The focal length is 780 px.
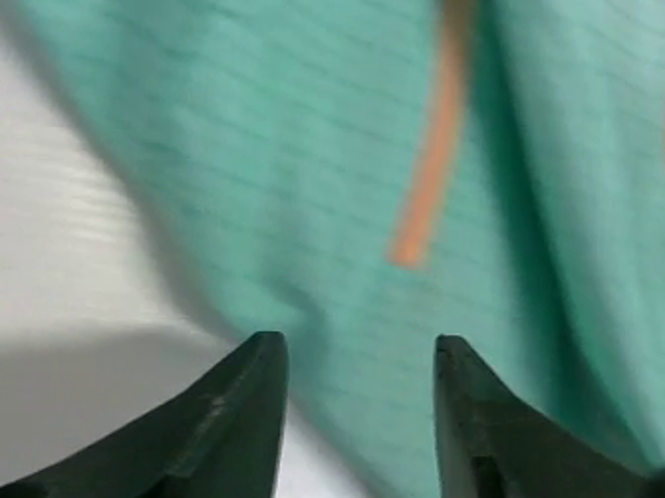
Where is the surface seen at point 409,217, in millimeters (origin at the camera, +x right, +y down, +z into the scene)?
(18, -7, 179)

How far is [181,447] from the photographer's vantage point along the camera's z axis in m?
0.09

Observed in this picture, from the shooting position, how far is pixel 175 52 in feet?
0.52

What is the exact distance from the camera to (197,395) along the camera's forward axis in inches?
4.35

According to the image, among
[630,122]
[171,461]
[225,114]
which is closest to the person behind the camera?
[171,461]

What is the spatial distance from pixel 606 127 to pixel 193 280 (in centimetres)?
10.3

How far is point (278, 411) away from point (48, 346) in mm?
56

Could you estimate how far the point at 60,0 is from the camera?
0.15 m

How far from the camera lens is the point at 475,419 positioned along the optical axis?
9.6 cm

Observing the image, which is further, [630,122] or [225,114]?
[630,122]

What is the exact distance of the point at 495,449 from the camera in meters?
0.09

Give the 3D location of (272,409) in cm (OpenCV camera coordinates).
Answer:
(-1.0, 2.7, 13.1)

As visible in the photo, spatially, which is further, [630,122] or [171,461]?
[630,122]

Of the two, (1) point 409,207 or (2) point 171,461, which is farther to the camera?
(1) point 409,207

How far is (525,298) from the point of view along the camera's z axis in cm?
19.6

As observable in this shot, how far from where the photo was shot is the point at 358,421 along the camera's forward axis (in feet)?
0.59

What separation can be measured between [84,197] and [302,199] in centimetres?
4.6

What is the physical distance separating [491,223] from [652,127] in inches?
2.11

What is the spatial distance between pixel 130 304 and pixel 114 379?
0.054 feet

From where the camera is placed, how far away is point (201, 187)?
0.537 feet

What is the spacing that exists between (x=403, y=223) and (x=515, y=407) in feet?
0.28

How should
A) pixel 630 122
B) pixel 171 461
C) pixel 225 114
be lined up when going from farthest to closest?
pixel 630 122
pixel 225 114
pixel 171 461

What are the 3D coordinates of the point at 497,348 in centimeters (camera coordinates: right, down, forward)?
(4.1, 2.5, 19.3)
